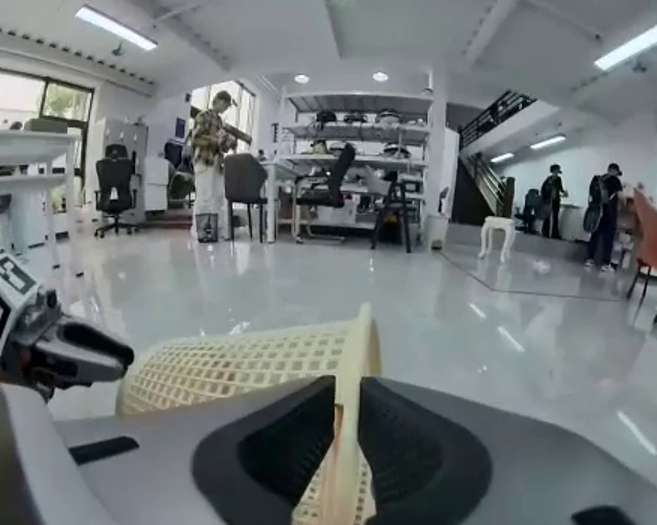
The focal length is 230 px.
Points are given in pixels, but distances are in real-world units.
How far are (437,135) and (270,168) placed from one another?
90.46 inches

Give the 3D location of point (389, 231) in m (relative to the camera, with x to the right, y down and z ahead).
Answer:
(0.740, -0.383, 2.697)

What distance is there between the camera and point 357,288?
102.8 centimetres

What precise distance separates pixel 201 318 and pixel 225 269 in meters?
0.63

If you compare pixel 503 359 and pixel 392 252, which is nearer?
pixel 503 359

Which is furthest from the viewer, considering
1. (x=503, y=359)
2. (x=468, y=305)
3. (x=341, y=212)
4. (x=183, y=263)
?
(x=341, y=212)

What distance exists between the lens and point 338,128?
2694 mm

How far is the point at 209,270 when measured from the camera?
123.4 cm

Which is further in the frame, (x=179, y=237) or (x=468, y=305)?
(x=179, y=237)

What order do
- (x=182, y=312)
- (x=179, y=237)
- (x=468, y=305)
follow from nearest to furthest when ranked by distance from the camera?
(x=182, y=312) < (x=468, y=305) < (x=179, y=237)

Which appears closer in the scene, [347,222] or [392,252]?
[392,252]

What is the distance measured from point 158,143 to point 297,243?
13.835ft

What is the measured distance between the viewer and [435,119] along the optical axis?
2.64m

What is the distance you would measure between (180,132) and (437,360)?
6.58 metres

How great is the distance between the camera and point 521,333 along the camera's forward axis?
1.989 feet

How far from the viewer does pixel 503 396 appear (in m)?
0.36

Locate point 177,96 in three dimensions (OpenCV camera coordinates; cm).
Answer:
(-365.3, -391.4, 422.6)

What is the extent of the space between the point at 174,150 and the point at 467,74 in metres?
5.78

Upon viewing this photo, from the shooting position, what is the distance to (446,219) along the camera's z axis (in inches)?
90.26

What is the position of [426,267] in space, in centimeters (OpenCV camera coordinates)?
(68.8, 3.4, 149.5)

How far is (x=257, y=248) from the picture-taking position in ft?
6.42

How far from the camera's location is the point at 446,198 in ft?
14.99

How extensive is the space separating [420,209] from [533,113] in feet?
12.68
